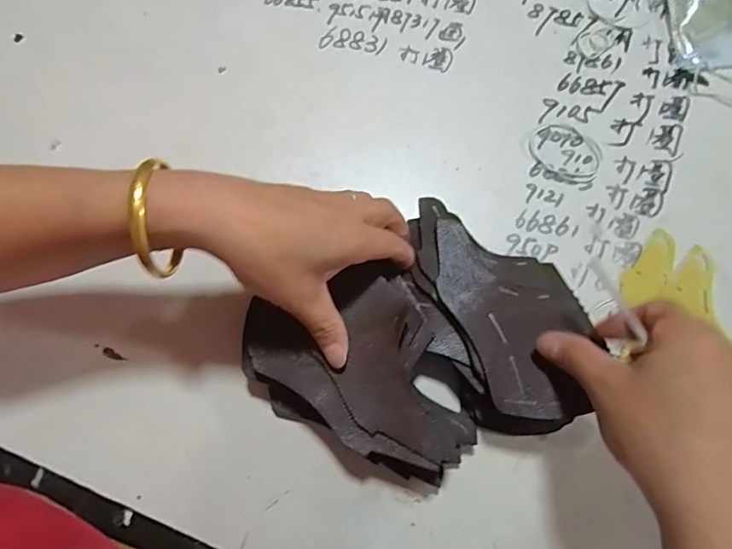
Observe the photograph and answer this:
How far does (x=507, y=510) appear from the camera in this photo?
0.323 metres

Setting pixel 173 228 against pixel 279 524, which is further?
pixel 279 524

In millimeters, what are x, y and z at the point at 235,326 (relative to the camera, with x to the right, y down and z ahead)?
(-98, 39, 362)

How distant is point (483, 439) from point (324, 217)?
0.191 meters

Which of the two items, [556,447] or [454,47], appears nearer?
[556,447]

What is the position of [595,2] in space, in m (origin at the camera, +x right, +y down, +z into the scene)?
(0.215, -0.254, 0.451)

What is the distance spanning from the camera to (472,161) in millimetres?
404

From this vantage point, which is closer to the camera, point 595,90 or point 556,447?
point 556,447

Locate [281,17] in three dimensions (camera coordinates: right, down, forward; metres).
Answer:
(-0.078, -0.240, 0.450)

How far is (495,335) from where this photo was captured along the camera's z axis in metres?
0.314

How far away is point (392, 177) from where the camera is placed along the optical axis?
1.307ft

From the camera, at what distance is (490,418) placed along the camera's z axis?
0.334 metres

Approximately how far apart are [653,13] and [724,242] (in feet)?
0.744

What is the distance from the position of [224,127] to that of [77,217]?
0.698ft

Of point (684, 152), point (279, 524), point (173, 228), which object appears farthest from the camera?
point (684, 152)

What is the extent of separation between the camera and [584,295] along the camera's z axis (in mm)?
366

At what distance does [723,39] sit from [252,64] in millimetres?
419

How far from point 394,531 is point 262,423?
116 mm

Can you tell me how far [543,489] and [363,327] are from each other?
0.546ft

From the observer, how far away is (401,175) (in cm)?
39.9

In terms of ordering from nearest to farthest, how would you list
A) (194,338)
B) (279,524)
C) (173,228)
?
(173,228) → (279,524) → (194,338)

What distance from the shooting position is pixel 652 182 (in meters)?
0.396

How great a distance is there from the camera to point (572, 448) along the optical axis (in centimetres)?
33.4
